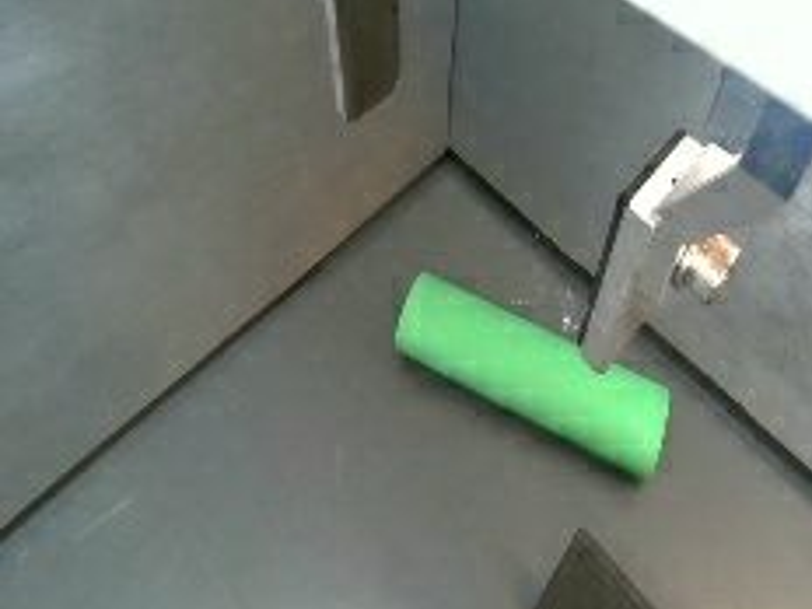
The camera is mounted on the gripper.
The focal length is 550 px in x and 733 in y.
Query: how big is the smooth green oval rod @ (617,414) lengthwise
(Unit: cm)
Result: 15 cm
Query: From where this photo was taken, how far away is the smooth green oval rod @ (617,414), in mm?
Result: 286 mm
